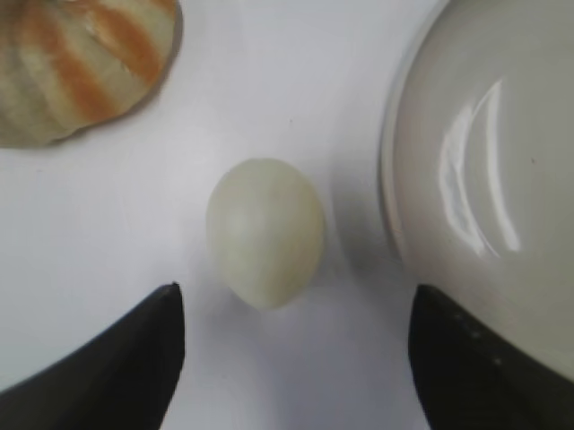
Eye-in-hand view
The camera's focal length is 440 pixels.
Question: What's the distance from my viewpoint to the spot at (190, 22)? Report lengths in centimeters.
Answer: 20.0 cm.

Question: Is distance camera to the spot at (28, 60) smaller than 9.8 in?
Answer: Yep.

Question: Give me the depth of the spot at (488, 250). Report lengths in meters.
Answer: 0.216 m.

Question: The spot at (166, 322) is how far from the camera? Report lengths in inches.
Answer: 4.1 in.

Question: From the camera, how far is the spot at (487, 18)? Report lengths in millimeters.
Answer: 208 mm.

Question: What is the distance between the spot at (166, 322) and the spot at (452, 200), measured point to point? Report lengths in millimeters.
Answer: 156 mm.

